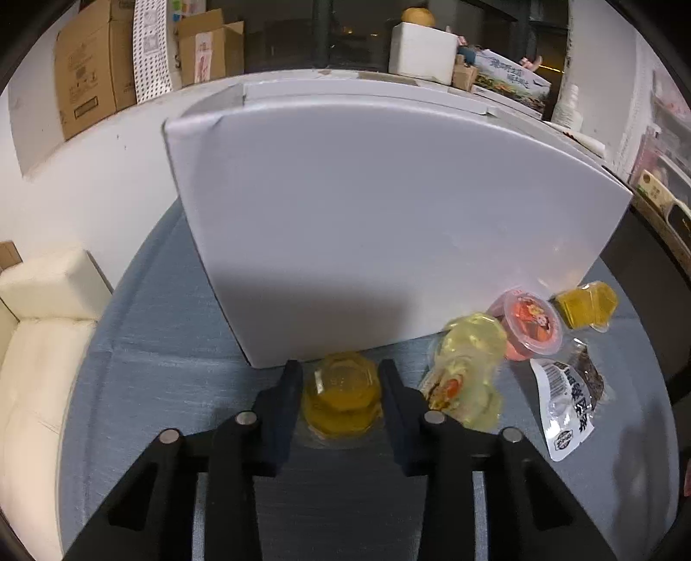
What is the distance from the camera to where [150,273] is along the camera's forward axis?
172 mm

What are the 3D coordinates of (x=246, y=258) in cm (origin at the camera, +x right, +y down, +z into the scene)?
(-2.9, -1.2, 7.6)

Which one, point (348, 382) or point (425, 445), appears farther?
point (348, 382)

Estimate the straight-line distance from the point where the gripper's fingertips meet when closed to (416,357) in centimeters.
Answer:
4.3

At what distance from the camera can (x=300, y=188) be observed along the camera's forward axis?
0.206 feet

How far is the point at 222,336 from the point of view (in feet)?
0.466

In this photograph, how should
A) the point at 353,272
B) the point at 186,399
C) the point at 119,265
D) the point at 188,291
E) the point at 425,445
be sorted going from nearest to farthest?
the point at 425,445 → the point at 353,272 → the point at 186,399 → the point at 188,291 → the point at 119,265

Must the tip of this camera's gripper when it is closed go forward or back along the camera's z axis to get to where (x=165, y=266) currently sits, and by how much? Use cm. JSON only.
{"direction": "forward", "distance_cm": 4.7}

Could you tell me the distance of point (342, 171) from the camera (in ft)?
0.202

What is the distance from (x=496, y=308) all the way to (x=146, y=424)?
0.687ft

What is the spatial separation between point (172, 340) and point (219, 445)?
103 mm

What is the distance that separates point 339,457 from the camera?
0.105 meters

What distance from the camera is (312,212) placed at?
7.0 centimetres

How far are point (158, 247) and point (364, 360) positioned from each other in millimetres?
202

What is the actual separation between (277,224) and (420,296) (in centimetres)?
7.1

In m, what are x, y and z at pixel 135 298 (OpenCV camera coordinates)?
(-0.153, 0.000, 0.155)

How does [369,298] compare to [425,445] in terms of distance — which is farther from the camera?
[369,298]

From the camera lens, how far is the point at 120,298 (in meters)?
0.154

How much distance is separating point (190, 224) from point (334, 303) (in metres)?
0.061

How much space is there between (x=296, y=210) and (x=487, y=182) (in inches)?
2.44

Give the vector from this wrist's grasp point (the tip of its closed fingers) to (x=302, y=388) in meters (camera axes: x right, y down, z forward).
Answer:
(-0.016, 0.004, -0.023)

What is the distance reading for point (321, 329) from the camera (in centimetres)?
11.6

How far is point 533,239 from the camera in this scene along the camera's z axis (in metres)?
0.102

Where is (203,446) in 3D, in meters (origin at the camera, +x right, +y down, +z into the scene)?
(-0.043, 0.047, 0.066)

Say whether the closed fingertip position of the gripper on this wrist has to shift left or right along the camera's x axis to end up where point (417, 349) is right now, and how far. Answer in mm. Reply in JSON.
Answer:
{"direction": "right", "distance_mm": 43}

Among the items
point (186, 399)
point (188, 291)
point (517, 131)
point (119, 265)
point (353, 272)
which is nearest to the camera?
point (353, 272)

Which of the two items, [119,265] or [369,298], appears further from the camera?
[119,265]
